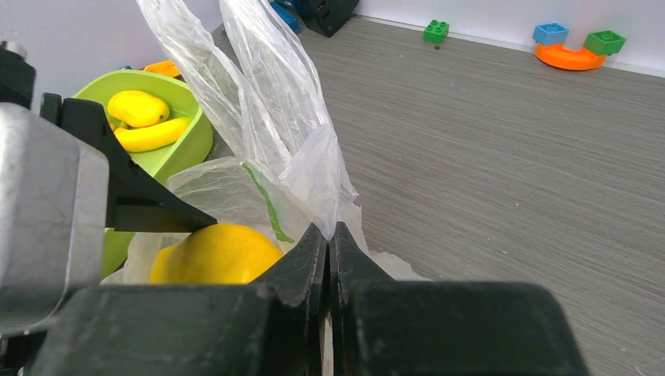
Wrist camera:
Depth to the point at (117, 39), please. In centimeters, please.
66.4 cm, roughly.
Can you tell how far the point at (45, 176) is from the camera (centimeters)?
It's 6.6 cm away.
Please report the distance between the lens and the point at (498, 257). In centimeters, please.
It's roughly 37.3 cm from the lens.
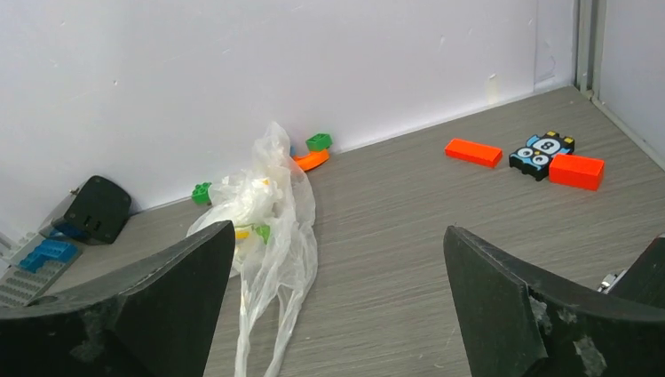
Depth to the point at (138, 202), please. In centimeters, please.
78.6 cm, roughly.
Can you tell how far the point at (634, 222) is from the camera (centimeters)?
It's 37.8 cm away.
Please report the distance between the lens and the point at (635, 3). In centimeters, please.
It's roughly 43.0 cm from the lens.
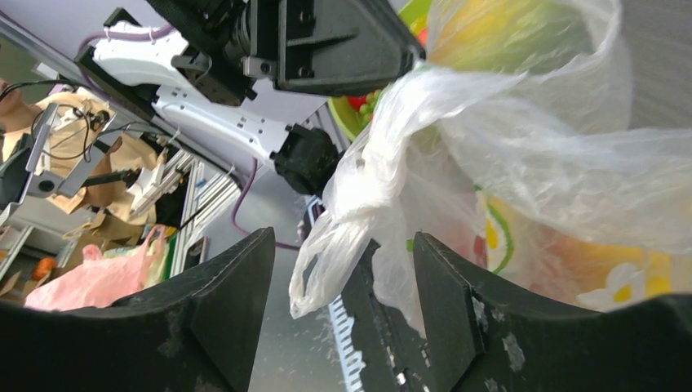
Depth to the point at (452, 292), please. In centimeters, please.
9.5 cm, roughly.
Can you tell how far the point at (635, 70) is from the camera (centimeters)?
It's 38.7 cm away.
Please report the distance between the lens and the point at (396, 345). In centimeters, please.
It's roughly 40.5 cm from the lens.
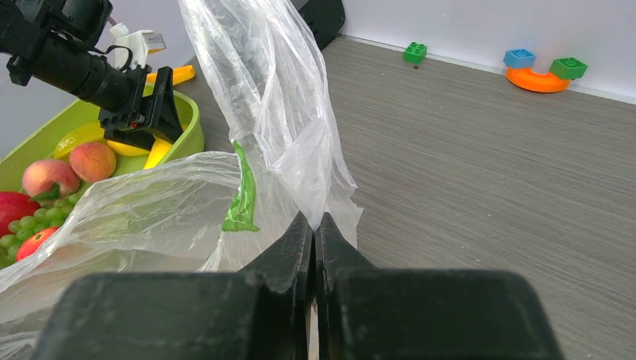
Depth to the point at (487, 155), please. In centimeters, please.
45.9 cm, roughly.
Can you tell how far the point at (529, 36) is from the camera (centimeters)?
It's 50.2 cm away.
Please report the distance between the lens and the point at (158, 127). In centimeters, please.
It's roughly 45.7 cm from the lens.
